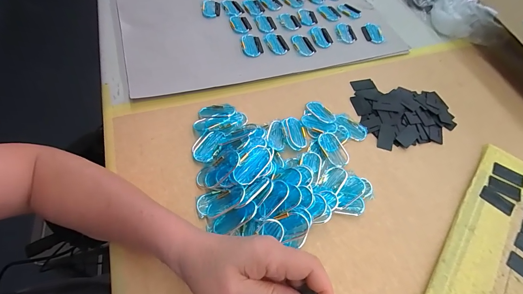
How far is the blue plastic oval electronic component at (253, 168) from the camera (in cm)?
33.8
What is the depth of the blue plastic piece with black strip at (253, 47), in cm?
50.2
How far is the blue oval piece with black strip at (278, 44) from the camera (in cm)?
51.3
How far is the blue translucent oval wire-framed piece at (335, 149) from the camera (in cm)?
39.6
